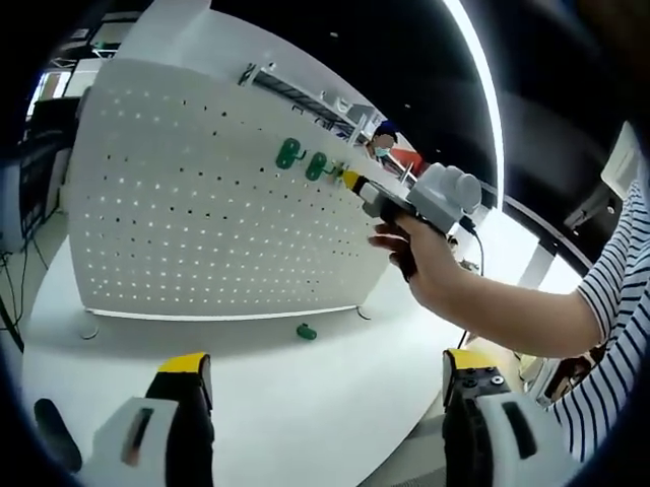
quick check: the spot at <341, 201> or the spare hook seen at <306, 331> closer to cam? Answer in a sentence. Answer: Of the spot at <341, 201> and the spare hook seen at <306, 331>, nearest the camera position is the spot at <341, 201>.
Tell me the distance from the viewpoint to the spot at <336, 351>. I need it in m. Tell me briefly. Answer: The spot at <336, 351> sits 0.437 m from the camera.
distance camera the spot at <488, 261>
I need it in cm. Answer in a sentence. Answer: The spot at <488, 261> lies at roughly 439.1 cm from the camera.
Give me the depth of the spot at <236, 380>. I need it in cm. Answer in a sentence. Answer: The spot at <236, 380> lies at roughly 26.8 cm from the camera.
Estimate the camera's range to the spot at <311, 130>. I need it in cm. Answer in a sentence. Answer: The camera sees the spot at <311, 130> at a depth of 26.4 cm.
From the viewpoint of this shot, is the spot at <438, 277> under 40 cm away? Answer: yes
